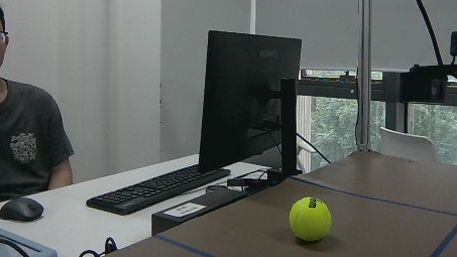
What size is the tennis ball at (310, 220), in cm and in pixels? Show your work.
Physical size ≈ 6.4 cm
Edges: (300, 200), (319, 238)
Apparent size = √((319 − 300)² + (238 − 200)²) = 42 px
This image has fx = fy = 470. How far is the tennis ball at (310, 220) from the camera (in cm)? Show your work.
Distance = focal length × physical size ÷ apparent size = 470 × 6.4 ÷ 42 = 71.6 cm
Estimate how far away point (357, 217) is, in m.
0.860
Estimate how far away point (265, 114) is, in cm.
126.7
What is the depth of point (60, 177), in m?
1.587
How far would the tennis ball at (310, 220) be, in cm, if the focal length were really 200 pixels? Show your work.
Distance = focal length × physical size ÷ apparent size = 200 × 6.4 ÷ 42 = 30.5 cm
